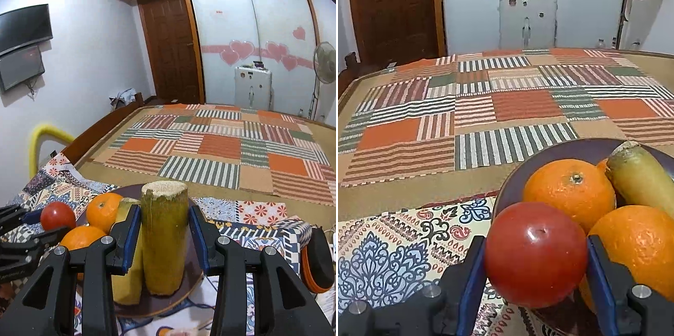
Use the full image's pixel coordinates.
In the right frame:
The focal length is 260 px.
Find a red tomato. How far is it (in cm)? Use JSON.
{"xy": [537, 255], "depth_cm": 9.4}
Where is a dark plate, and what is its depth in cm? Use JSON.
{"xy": [510, 181], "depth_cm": 20.8}
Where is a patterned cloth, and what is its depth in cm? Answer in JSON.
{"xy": [348, 267], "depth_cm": 16.4}
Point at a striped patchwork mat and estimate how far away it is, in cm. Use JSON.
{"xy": [496, 107], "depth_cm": 71.2}
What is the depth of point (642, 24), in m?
1.70
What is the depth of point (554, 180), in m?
0.17
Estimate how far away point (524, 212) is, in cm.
10.7
